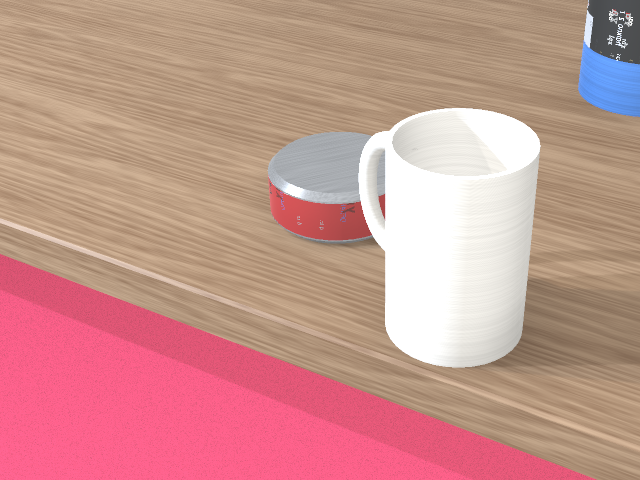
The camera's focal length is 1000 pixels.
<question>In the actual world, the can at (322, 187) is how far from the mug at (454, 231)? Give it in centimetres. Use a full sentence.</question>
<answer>The vector from the can at (322, 187) to the mug at (454, 231) has a length of 14.3cm.</answer>
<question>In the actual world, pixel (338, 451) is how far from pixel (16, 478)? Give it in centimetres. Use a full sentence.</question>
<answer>The vector from pixel (338, 451) to pixel (16, 478) has a length of 51.3cm.</answer>
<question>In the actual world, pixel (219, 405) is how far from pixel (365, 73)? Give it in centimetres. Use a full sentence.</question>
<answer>The vector from pixel (219, 405) to pixel (365, 73) has a length of 102.3cm.</answer>
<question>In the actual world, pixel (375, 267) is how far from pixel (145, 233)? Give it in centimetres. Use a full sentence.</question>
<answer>The vector from pixel (375, 267) to pixel (145, 233) has a length of 14.5cm.</answer>
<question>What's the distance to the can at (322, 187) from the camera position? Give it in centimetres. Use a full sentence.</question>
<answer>From the lens, the can at (322, 187) is about 58.0cm away.</answer>
